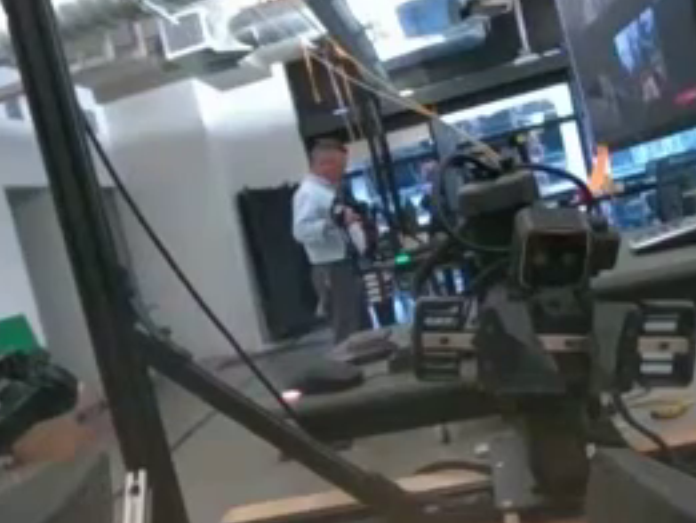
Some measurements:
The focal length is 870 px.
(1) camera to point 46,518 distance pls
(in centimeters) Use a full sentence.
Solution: Relative to the camera, point 46,518 sits at a depth of 7.9cm.
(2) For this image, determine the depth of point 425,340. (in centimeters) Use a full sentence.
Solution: Along the camera's viewing axis, point 425,340 is 58.7cm out.
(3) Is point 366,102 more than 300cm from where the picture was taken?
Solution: Yes.
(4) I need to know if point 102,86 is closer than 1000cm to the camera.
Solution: Yes.
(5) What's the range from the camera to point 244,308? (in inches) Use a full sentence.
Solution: Point 244,308 sits 203.5in from the camera.
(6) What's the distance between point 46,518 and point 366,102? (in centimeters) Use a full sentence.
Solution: The distance separating point 46,518 and point 366,102 is roughly 533.5cm.
